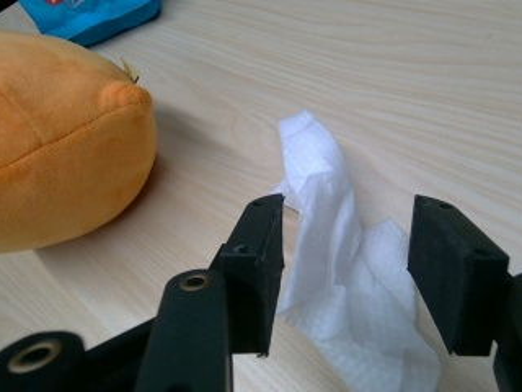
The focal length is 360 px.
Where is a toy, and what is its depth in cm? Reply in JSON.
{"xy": [62, 134], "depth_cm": 15.9}
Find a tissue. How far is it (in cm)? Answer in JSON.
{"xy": [348, 298], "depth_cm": 12.3}
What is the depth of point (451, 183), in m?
0.182
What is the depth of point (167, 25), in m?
0.349
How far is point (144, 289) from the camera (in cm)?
18.9
